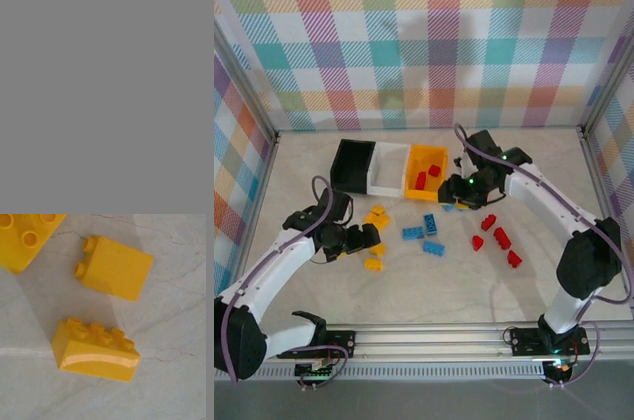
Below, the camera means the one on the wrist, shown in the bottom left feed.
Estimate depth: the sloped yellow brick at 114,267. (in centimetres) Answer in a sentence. In this image, the depth of the sloped yellow brick at 114,267 is roughly 17.1 cm.
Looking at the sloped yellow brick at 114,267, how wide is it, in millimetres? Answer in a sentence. For the sloped yellow brick at 114,267, the width is 42 mm.
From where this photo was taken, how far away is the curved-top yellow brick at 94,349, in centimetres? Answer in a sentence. From the lens, the curved-top yellow brick at 94,349 is about 16.1 cm away.
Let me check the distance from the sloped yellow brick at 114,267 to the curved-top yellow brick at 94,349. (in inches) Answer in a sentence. distance from the sloped yellow brick at 114,267 to the curved-top yellow brick at 94,349 is roughly 2.0 in
